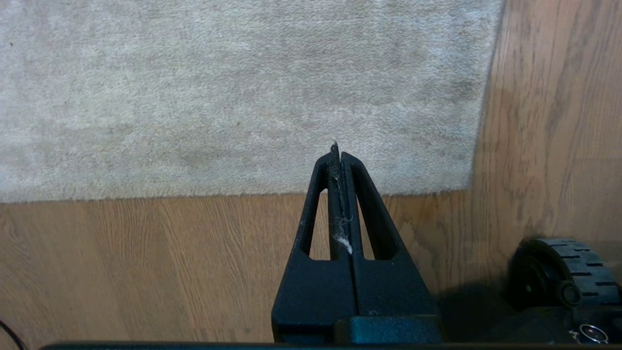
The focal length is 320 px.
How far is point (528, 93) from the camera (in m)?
0.430
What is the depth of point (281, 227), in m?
0.523
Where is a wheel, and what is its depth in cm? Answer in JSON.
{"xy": [554, 261], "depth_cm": 44.1}
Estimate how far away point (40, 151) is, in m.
0.490
